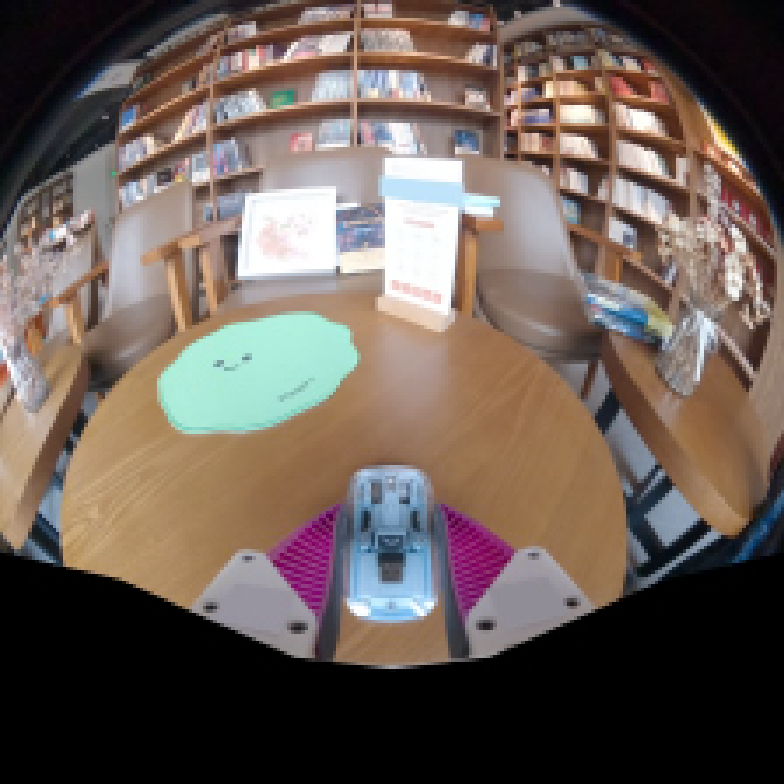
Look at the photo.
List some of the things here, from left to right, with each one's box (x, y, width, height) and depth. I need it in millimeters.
- mint green placemat: [158, 312, 199, 122]; 313 mm
- brown leather chair: [217, 147, 171, 165]; 811 mm
- white framed picture: [238, 186, 98, 94]; 792 mm
- dark book: [336, 203, 49, 70]; 807 mm
- white sign with wooden base: [378, 158, 84, 174]; 308 mm
- dark book: [455, 130, 25, 24]; 1396 mm
- brown leather chair: [462, 158, 140, 206]; 800 mm

